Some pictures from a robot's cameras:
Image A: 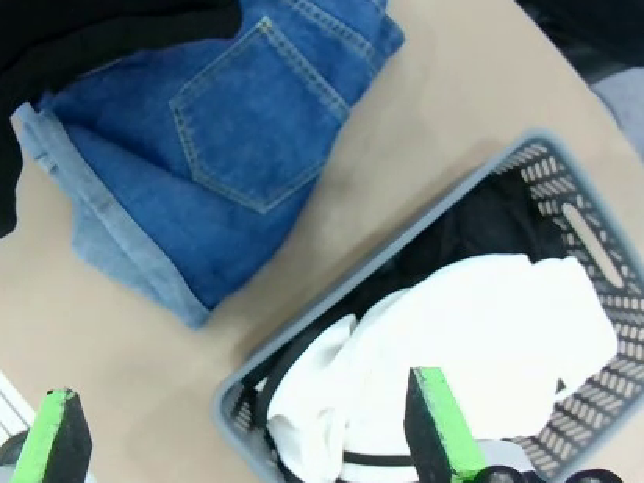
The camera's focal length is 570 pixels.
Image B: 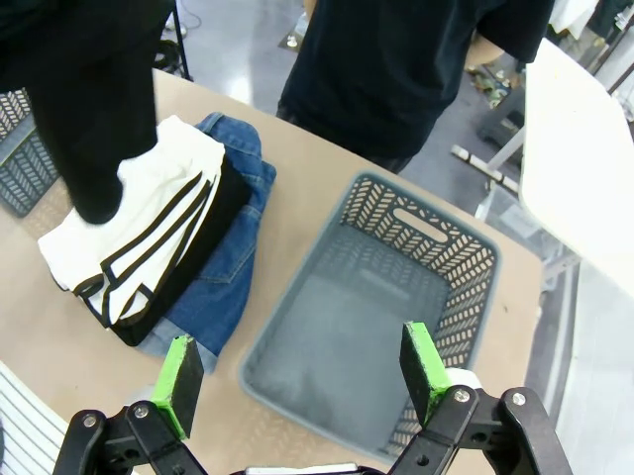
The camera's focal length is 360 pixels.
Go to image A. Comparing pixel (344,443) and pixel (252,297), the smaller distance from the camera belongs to pixel (344,443).
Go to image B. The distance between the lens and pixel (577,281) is 67.8 inches.
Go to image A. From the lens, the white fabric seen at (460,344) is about 13.8 inches away.
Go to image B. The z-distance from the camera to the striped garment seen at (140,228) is 15.8 inches.
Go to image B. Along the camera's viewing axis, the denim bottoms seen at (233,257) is 18.1 inches out.
